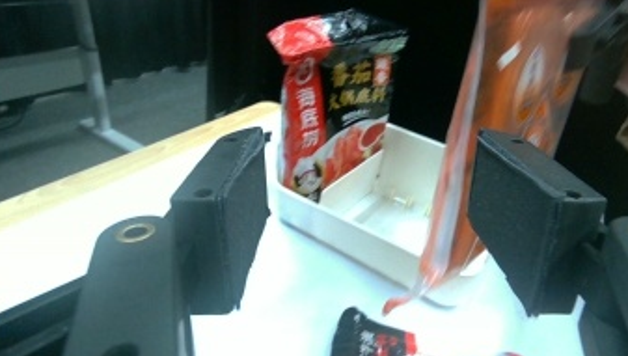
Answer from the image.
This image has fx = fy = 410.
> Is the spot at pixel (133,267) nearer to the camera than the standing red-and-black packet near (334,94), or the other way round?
the spot at pixel (133,267)
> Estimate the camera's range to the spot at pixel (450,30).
115 cm
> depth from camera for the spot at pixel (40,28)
192 cm
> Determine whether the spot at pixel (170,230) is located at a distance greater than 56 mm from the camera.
yes
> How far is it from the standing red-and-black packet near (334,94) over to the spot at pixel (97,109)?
169 cm
